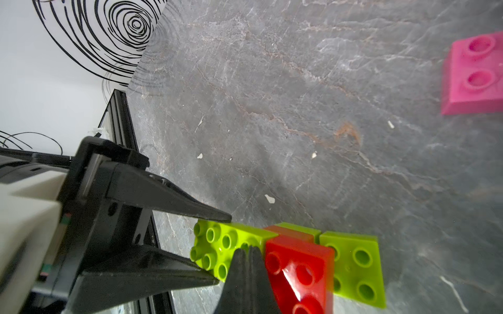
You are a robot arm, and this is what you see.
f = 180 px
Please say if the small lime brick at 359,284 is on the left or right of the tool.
Right
